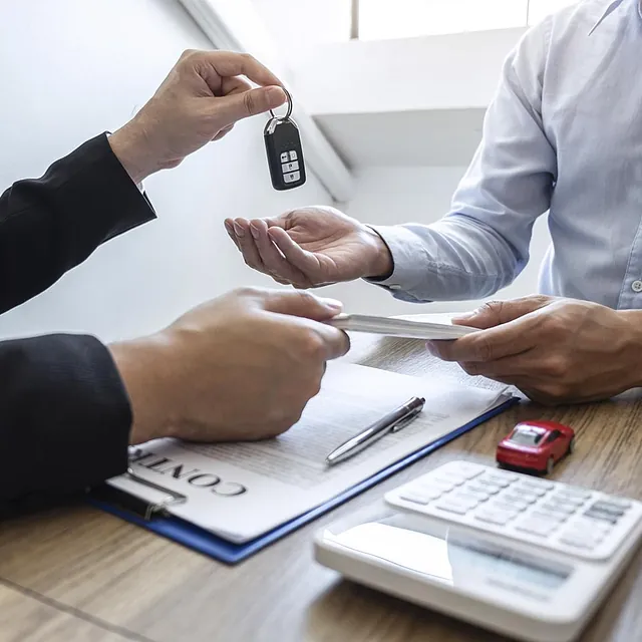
depth diff the car key fob located at (284, 150) - the clipboard clip located at (138, 502) - 43.4cm
greater camera distance (point (332, 268), the paper document located at (302, 452)) - point (332, 268)
the blue clipboard located at (267, 539) distance from viewpoint - 63.3cm
the silver pen located at (377, 430) range from camera - 77.8cm
point (134, 8) depth - 137.7cm
point-to-point distance point (414, 239)–the car key fob located at (284, 150) - 16.6cm
the silver pen located at (377, 430) → the blue clipboard located at (267, 539) length - 16.7cm
point (569, 471) depth estimate - 72.7cm
